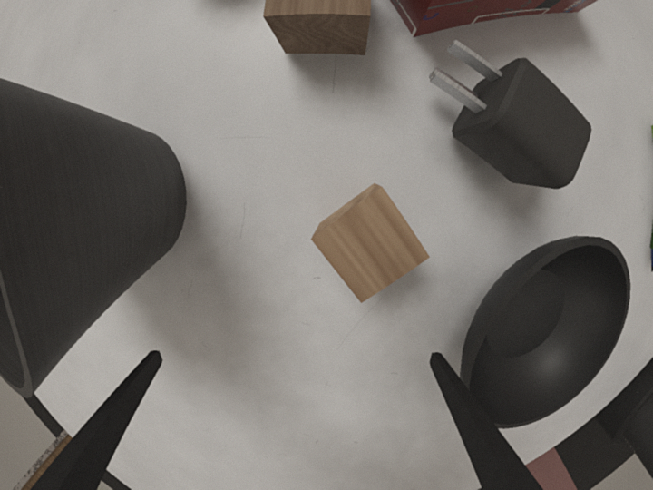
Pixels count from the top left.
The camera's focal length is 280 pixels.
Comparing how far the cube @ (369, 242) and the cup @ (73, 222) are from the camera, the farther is the cube.
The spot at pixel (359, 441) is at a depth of 0.132 m.
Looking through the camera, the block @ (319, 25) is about 0.063 m away.
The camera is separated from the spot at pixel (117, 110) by 0.094 m.
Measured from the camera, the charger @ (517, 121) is 0.053 m away.
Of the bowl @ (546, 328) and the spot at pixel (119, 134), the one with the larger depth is the bowl @ (546, 328).
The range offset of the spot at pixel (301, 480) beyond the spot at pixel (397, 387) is 0.032 m.
